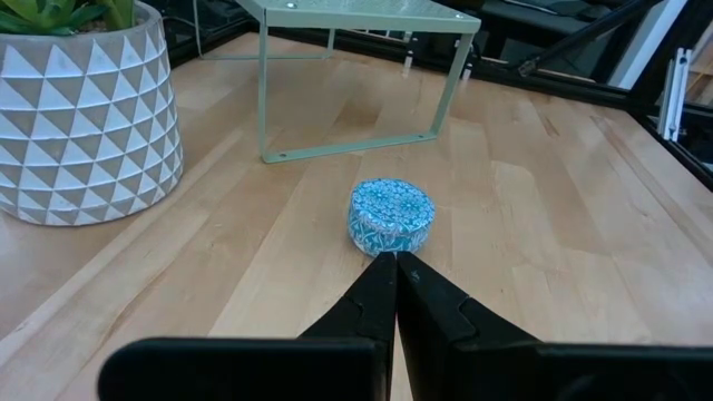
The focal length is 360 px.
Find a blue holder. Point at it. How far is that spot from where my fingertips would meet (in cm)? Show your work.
Where the fingertips would meet: at (393, 267), depth ≈ 11.0 cm
Blue holder: at (389, 217), depth ≈ 24.8 cm
Ahead = object depth - fingertip depth = 24.8 - 11.0 = 13.8 cm
Right of the fingertips ≈ 1.0 cm
Down from the fingertips ≈ -1.0 cm
Distance = sqrt(ahead^2 + right^2 + down^2) = sqrt(13.8^2 + 1.0^2 + (-1.0)^2) = 13.9 cm
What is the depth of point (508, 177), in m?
0.392
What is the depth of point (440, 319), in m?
0.066
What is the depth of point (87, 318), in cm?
19.9
